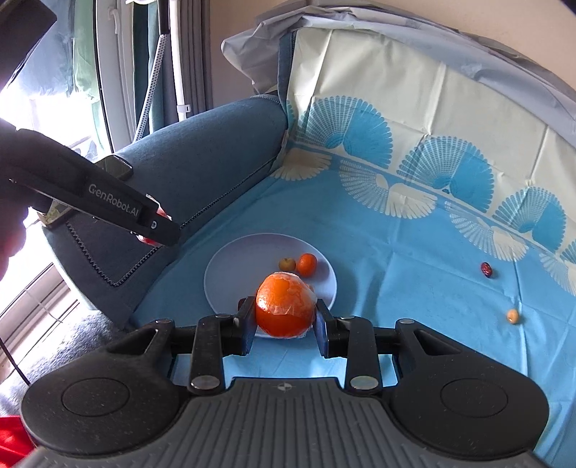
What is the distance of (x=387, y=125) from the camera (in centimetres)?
59.2

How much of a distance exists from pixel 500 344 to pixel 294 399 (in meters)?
0.472

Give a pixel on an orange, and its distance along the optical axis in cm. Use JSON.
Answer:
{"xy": [286, 306], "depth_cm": 12.1}

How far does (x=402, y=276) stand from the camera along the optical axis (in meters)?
0.439

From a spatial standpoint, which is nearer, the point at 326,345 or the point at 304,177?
the point at 326,345

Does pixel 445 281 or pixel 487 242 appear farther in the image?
pixel 487 242

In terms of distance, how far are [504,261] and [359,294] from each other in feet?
1.268

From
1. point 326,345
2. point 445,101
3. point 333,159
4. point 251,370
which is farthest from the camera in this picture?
point 333,159

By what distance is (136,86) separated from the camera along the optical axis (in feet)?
2.457

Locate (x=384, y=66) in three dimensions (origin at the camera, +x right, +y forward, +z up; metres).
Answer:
(0.238, 0.526, 0.427)

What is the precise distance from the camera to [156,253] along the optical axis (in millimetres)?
390

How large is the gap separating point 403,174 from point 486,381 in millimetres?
666

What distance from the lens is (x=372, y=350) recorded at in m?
0.073

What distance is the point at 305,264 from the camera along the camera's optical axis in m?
0.411

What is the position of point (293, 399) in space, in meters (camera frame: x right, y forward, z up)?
(0.002, 0.053, -0.035)

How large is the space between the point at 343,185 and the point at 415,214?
19.0 centimetres

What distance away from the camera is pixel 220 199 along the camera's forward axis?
20.44 inches

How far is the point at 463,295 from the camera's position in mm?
403
